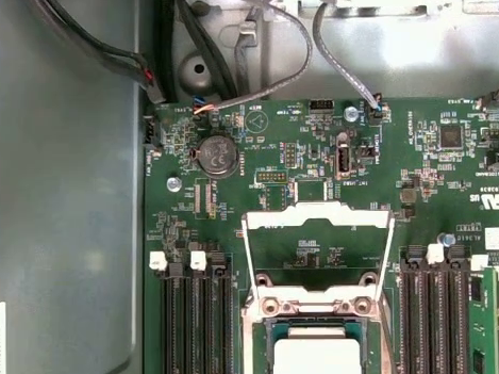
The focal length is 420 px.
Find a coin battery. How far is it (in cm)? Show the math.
Pixel: (216, 157)
Edges: (217, 134), (217, 177)
Apparent size = 177 − 134 = 43 px
Physical size ≈ 2.2 cm
Depth = focal length × physical size ÷ apparent size = 420 × 2.2 ÷ 43 = 21.5 cm
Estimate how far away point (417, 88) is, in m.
0.237
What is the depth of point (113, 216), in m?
0.196
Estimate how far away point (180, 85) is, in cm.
24.4
